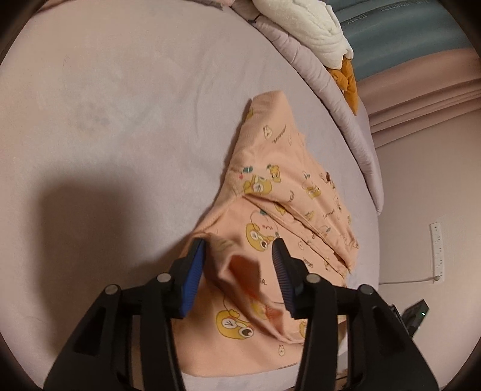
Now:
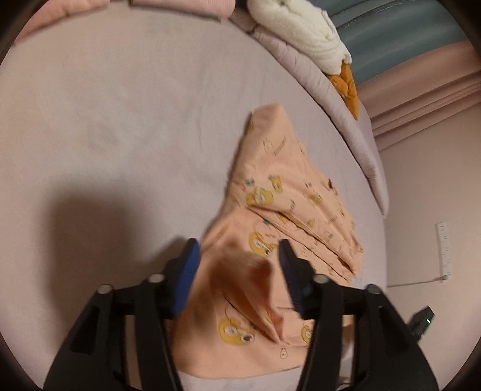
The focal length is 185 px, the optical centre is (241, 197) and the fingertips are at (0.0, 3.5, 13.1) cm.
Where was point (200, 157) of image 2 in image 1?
[196, 141]
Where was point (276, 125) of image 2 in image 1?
[276, 112]
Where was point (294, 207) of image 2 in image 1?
[293, 198]
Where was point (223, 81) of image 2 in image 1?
[222, 65]
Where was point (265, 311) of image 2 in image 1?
[263, 305]
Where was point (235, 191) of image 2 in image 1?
[232, 178]
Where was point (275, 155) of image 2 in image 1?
[275, 143]
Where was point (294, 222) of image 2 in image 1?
[291, 213]
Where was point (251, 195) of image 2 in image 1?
[249, 184]
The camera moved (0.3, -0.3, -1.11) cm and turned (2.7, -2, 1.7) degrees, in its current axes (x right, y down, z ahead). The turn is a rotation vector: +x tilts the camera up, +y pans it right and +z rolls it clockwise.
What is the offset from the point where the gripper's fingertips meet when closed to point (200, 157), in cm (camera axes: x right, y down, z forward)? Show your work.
In image 1: (196, 141)
Lens distortion: small
Without the rotation = (196, 141) rotated by (-2.7, 2, -1.7) degrees = (202, 152)
Disparity in y = 152 - 157 = -5 px, too small to triangulate
Depth by eye: about 17.0 cm
Right of the camera: about -3.9 cm
Down from the camera: about -3.8 cm
Offset = (right, down, depth) - fingertips = (-3.9, -3.8, 17.0) - (0.0, 3.5, 13.1) = (-3.9, -7.3, 3.9) cm
Would closing now pinch that exact spot? no
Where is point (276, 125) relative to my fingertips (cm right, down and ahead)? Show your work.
In image 1: (276, 112)
Lens distortion: small
Without the rotation = (276, 112) rotated by (-2.7, 2, -1.7) degrees = (280, 121)
Disparity in x = 280 - 276 = 4 px, too small to triangulate
Depth by eye: about 20.1 cm
Right of the camera: about 4.0 cm
Down from the camera: about -8.4 cm
Offset = (right, down, depth) - fingertips = (4.0, -8.4, 20.1) - (0.0, 3.5, 13.1) = (4.0, -11.9, 7.0) cm
Would closing now pinch that exact spot? no
